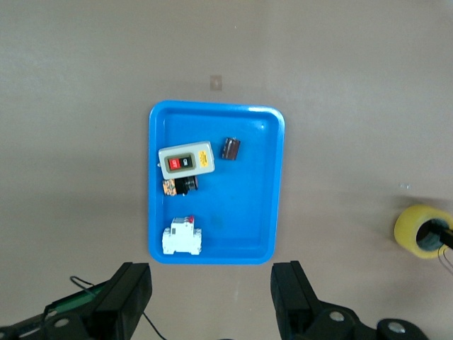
Operator: What's the depth of the blue tray in this frame?
Robot: 59.1 cm
Operator: Estimate the blue tray's real width, not how big it looks in the image.
Robot: 26.3 cm
